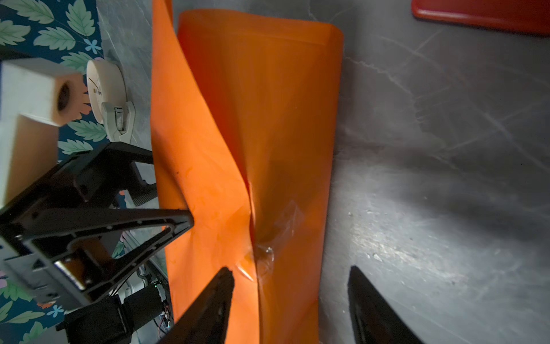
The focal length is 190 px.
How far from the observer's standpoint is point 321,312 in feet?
0.58

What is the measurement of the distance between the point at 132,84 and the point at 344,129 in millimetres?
452

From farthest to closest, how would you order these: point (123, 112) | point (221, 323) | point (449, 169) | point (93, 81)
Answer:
point (93, 81)
point (123, 112)
point (449, 169)
point (221, 323)

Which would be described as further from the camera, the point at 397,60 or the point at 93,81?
the point at 93,81

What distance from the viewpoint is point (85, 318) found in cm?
34.1

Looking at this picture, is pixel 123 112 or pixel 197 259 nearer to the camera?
pixel 197 259

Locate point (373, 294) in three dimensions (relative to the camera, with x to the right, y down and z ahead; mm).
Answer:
(34, 45, 73)

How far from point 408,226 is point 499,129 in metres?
0.07

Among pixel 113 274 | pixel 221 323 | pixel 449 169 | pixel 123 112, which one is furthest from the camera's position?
pixel 123 112

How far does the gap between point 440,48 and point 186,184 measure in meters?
0.17

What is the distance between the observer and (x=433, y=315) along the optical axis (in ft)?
0.41

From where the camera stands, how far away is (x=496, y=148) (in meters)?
0.10

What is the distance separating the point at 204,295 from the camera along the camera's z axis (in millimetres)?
78

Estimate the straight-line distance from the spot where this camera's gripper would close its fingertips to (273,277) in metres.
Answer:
0.02

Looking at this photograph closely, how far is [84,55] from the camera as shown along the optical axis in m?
0.51

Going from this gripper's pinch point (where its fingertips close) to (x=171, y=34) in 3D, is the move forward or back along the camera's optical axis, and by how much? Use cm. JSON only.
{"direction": "back", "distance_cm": 2.2}

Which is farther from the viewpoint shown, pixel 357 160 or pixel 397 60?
pixel 357 160

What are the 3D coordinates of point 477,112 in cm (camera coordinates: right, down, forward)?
(10.0, -2.6, 9.9)

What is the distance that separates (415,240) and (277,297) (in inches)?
3.69

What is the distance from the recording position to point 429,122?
4.38 inches

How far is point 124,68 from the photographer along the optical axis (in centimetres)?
40.8

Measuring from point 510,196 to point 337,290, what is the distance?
12.8 centimetres

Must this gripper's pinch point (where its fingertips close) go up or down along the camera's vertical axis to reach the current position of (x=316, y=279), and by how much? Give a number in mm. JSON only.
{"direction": "down", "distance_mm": 35}

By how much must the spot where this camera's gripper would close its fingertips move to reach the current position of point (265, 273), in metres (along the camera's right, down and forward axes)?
(-0.011, 0.004, 0.012)

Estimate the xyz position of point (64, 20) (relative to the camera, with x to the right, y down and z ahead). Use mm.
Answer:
(-544, -337, 475)

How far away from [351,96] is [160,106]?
12.3cm

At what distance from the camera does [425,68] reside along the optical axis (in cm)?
10.9
